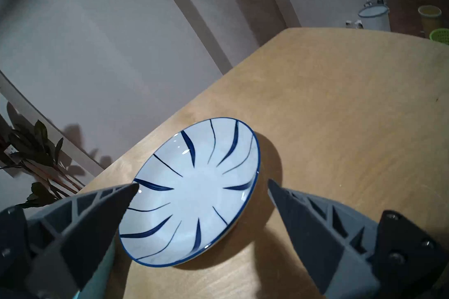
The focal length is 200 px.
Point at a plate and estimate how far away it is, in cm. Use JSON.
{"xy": [191, 194], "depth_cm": 25.7}
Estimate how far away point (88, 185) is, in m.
0.508
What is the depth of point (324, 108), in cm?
23.4
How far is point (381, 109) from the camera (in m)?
0.183
